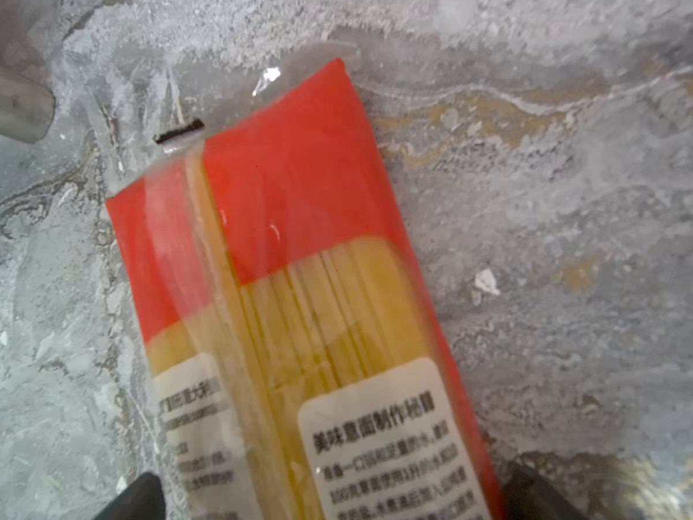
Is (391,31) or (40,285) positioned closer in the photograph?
(391,31)

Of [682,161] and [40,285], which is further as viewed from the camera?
[40,285]

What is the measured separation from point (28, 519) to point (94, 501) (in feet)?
0.130

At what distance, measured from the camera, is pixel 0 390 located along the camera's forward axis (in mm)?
162

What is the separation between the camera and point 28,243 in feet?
0.535

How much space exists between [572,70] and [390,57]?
4.8 cm

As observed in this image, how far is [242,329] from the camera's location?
0.093 m

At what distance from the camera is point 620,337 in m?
0.094

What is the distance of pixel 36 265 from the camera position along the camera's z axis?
0.160 m

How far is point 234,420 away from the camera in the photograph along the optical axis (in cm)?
9.1

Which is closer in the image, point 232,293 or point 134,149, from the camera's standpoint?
point 232,293

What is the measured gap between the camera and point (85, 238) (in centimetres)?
15.2

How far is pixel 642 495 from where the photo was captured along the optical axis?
0.295ft

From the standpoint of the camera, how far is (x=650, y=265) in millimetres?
93

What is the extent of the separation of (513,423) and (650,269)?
0.154 ft

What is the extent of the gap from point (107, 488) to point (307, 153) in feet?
0.451

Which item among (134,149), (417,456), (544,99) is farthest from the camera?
(134,149)

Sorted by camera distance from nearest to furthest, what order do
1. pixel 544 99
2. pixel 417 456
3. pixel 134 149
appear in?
pixel 417 456 < pixel 544 99 < pixel 134 149

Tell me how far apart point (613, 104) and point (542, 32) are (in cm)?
2.5

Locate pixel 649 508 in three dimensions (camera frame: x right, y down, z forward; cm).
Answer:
(6.9, 5.3, 8.9)

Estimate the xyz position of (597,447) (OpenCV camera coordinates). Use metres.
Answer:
(0.059, 0.042, 0.093)

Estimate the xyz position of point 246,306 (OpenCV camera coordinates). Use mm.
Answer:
(-24, 11, 93)

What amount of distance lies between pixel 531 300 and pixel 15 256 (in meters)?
0.203
